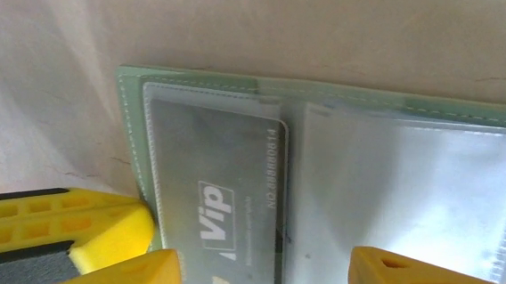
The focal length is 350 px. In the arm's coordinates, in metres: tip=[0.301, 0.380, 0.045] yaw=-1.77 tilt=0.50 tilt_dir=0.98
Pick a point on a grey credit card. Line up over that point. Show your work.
Grey credit card: pixel (219, 160)
Spot straight below the gripper: (294, 227)
Offset right in the picture ≈ -0.026 m
Offset up in the picture ≈ 0.019 m
Picture right, in the arm's axes = (cos(yaw), sin(yaw)) = (cos(-1.77), sin(-1.77)) = (-0.198, -0.980)
Picture up, in the arm's axes = (-sin(yaw), cos(yaw)) = (0.980, -0.198)
Move = offset right · picture right + offset up · picture up = -0.026 · (-0.198, -0.980) + 0.019 · (0.980, -0.198) = (0.024, 0.022) m
Target = tip + move = (0.301, 0.380) + (0.024, 0.022) = (0.325, 0.402) m
Distance to move = √(0.024² + 0.022²) = 0.033 m
Lined up to begin with (within 0.02 m)? 0.033 ≥ 0.02, so no
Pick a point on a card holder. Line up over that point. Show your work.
Card holder: pixel (431, 179)
Spot straight below the gripper: (294, 227)
Offset right in the picture ≈ 0.037 m
Offset up in the picture ≈ 0.024 m
Picture right, in the arm's axes = (cos(yaw), sin(yaw)) = (cos(-1.77), sin(-1.77)) = (-0.198, -0.980)
Picture up, in the arm's axes = (-sin(yaw), cos(yaw)) = (0.980, -0.198)
Move = offset right · picture right + offset up · picture up = 0.037 · (-0.198, -0.980) + 0.024 · (0.980, -0.198) = (0.016, -0.041) m
Target = tip + move = (0.301, 0.380) + (0.016, -0.041) = (0.317, 0.339) m
Distance to move = √(0.016² + (-0.041)²) = 0.044 m
Lined up to begin with (within 0.02 m)? 0.044 ≥ 0.02, so no
